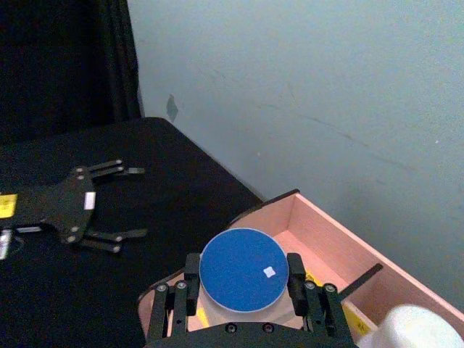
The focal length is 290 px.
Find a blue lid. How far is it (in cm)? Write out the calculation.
Position in the image: (243, 266)
Opposite edges: (199, 270), (288, 270)
Size in the image = 288 - 199 = 89 px
Physical size ≈ 4.7 cm
Depth = focal length × physical size / size in the image = 290 × 4.7 / 89 = 15.3 cm
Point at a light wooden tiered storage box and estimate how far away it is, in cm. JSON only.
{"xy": [336, 257], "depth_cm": 28.5}
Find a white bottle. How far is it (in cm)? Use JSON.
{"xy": [409, 326], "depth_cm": 13.6}
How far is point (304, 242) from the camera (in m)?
0.320
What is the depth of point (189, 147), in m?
0.660
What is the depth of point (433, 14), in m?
0.237
